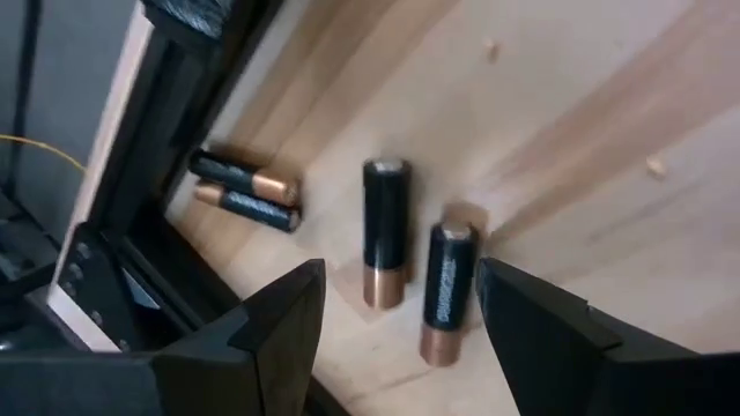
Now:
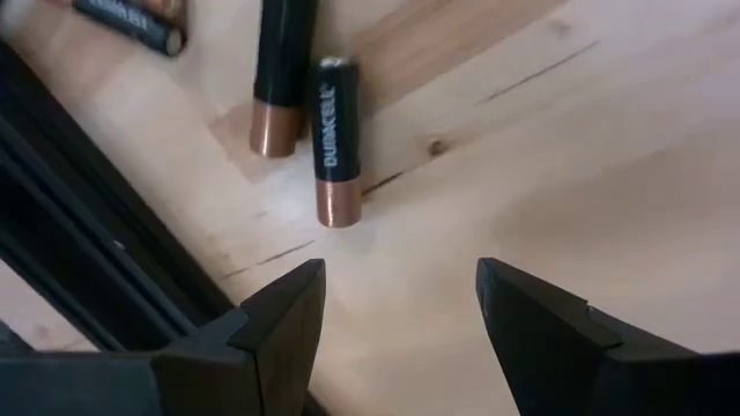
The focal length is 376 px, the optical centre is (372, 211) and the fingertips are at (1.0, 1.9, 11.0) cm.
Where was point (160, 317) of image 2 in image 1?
out of view
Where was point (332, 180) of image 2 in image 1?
[439, 329]
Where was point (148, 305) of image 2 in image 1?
out of view
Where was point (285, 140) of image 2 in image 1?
[394, 293]
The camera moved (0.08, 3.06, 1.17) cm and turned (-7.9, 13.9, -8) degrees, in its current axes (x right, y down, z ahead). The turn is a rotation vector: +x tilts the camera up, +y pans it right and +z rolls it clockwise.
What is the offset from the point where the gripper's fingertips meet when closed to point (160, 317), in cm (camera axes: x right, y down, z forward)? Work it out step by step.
Match in image 1: out of view, so can't triangulate
Depth by eye ≈ 17.1 cm
Right of the camera ≈ -9.8 cm
Down from the camera ≈ 4.9 cm
Offset = (right, down, depth) - fingertips = (-9.8, 4.9, 17.1) - (1.0, 1.9, 11.0) = (-10.8, 3.0, 6.1) cm
Between the fingers? no
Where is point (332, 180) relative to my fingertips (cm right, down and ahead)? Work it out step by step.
Match in image 1: (439, 329)
Lens distortion: small
Corrected for the turn = (439, 329) rotated by (7.9, -13.9, 8) degrees = (334, 275)
Shift in y = 275 - 180 = 95 px
Pixels from centre = 275 - 211 = 64 px
Depth = (focal length * move down - pixels from centre * move ahead) / shift = (376 * 3.06 - 64 * 1.17) / 95 = (1150.56 - 74.88) / 95 = 1075.68 / 95 = 11.3 cm
Right of the camera = (x - centre x) * depth / focal length = (332 - 372) * 11.3 / 376 = -1.2 cm
Down from the camera = (y - centre y) * depth / focal length = (180 - 211) * 11.3 / 376 = -0.9 cm
Offset = (right, down, depth) - fingertips = (-1.2, -0.9, 11.3) - (1.0, 1.9, 11.0) = (-2.2, -2.8, 0.3) cm
Between the fingers? no
